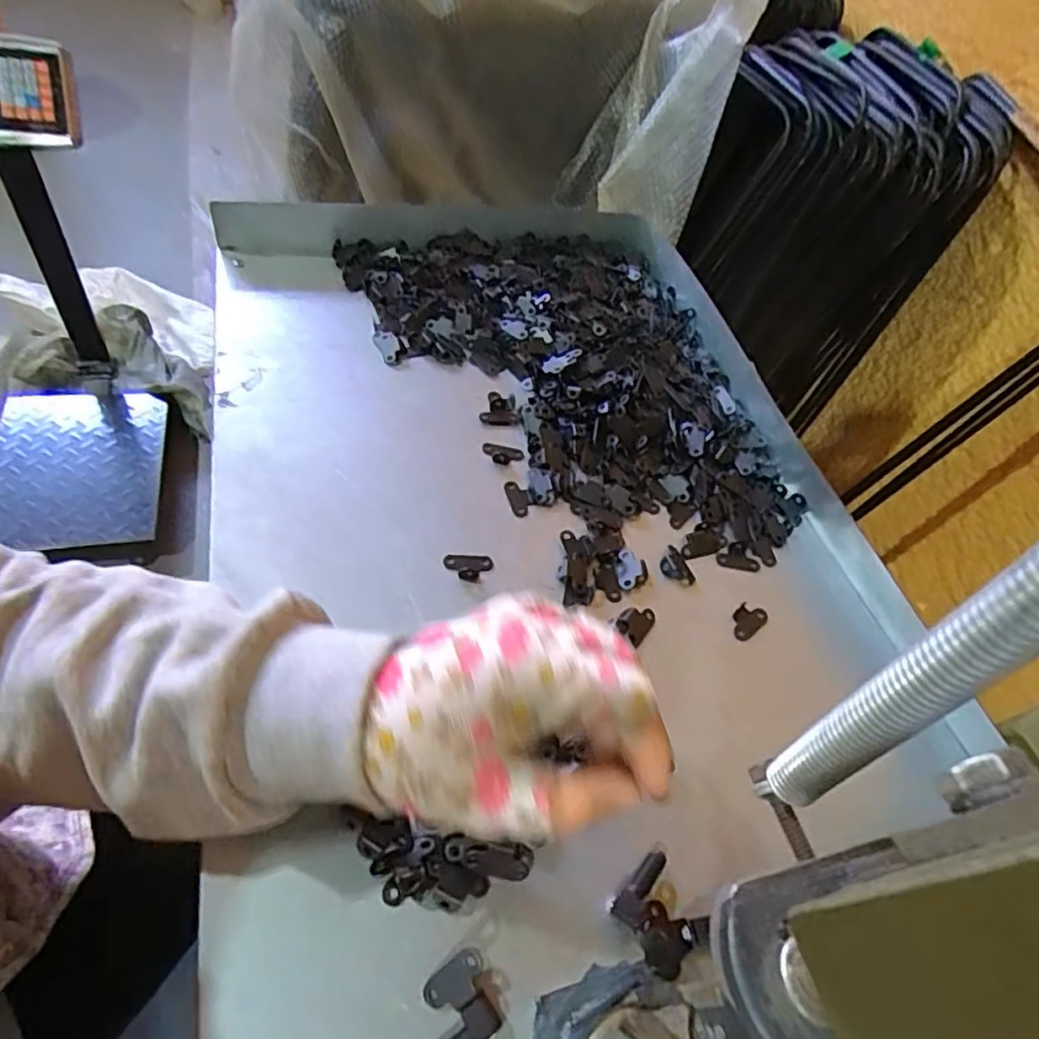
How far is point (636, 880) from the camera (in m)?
0.287
